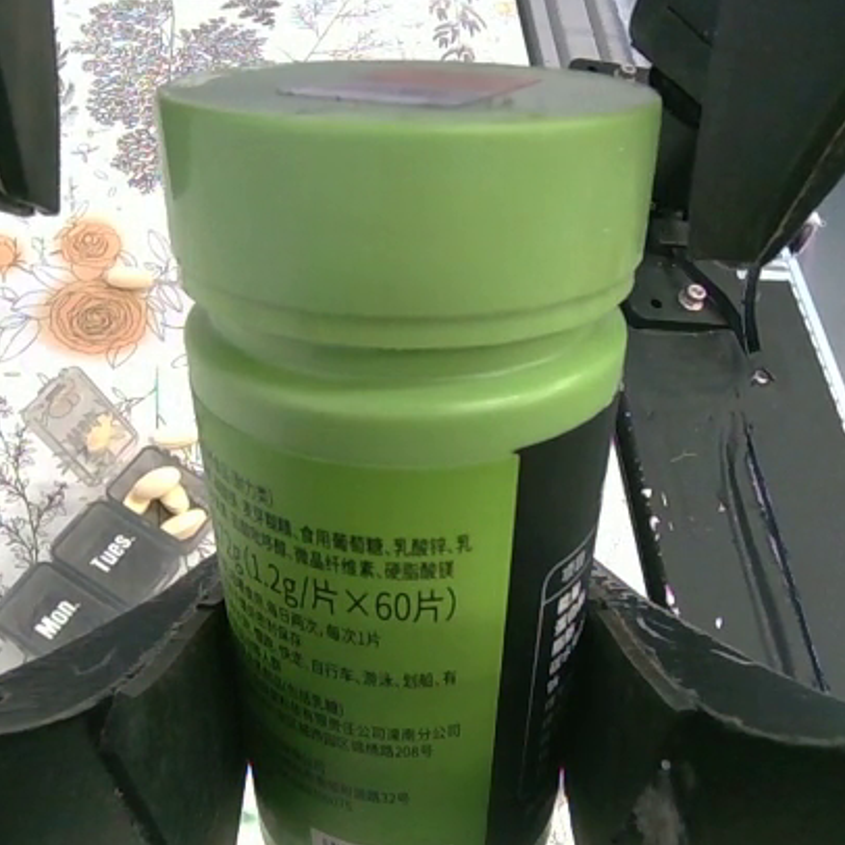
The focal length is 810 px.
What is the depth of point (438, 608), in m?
0.09
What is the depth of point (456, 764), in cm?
9.9
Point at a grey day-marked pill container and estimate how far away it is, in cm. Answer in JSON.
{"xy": [48, 610], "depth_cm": 27.4}
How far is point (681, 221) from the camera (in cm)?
44.0
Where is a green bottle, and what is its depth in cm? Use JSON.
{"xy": [408, 238], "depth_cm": 6.4}
